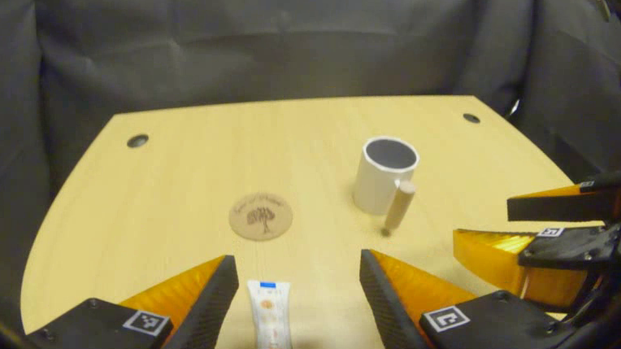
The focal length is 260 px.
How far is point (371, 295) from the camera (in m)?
0.114
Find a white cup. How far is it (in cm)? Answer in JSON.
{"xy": [385, 176], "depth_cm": 34.5}
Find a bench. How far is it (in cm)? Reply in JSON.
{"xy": [167, 182], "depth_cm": 48.1}
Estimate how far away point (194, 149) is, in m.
0.581
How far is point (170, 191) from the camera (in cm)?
46.1
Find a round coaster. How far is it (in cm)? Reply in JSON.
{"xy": [261, 216], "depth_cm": 41.7}
